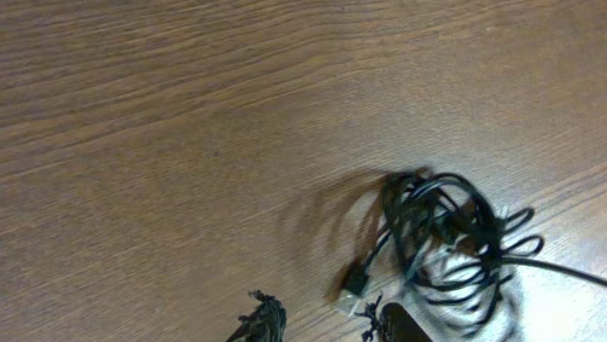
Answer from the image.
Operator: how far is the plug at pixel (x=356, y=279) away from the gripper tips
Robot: 6.5 inches.
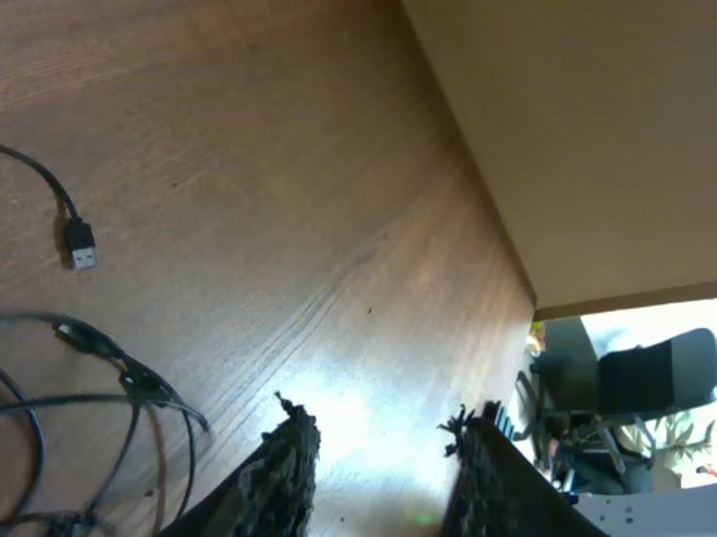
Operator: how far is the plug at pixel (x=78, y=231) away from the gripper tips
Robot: 12.5 inches.
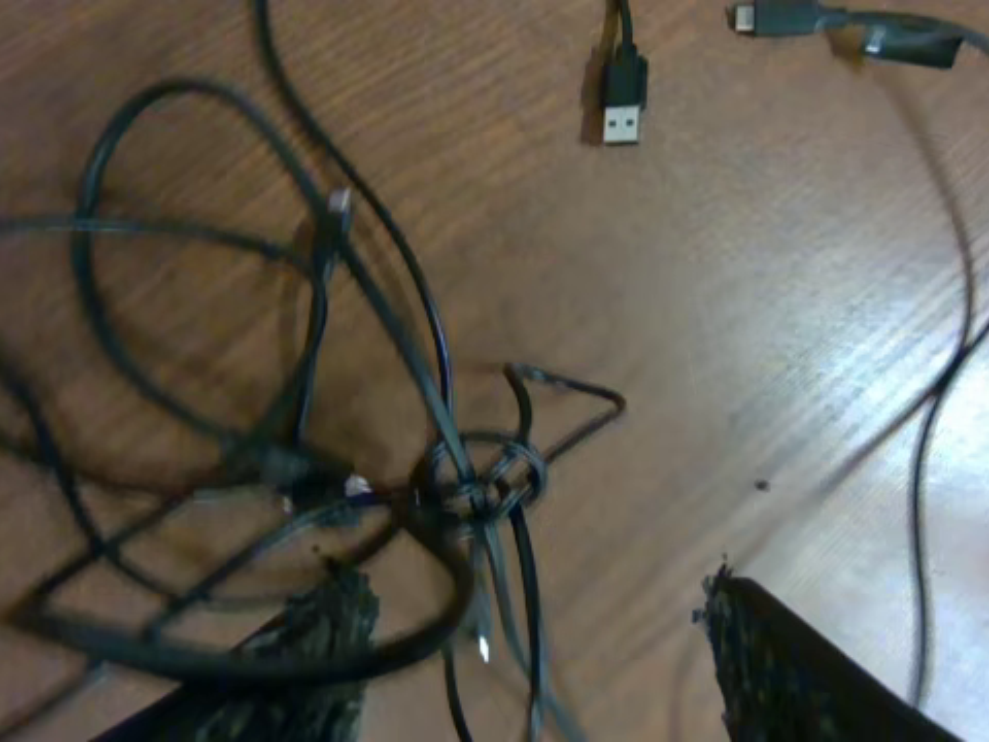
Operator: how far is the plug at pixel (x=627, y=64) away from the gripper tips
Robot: 7.5 inches.
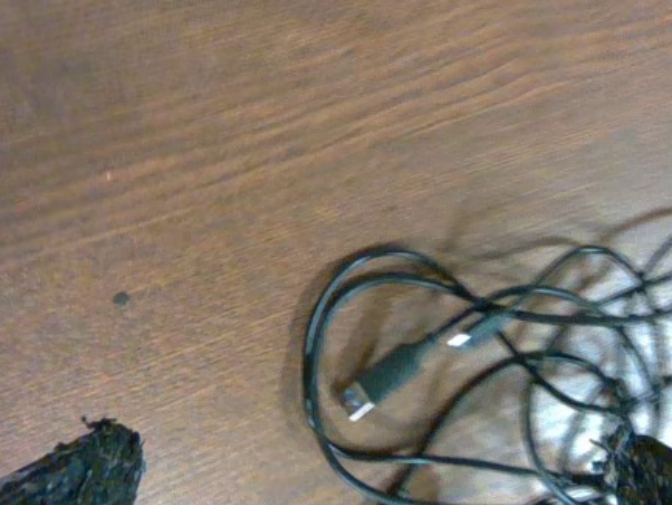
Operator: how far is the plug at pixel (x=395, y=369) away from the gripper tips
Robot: 4.9 inches.
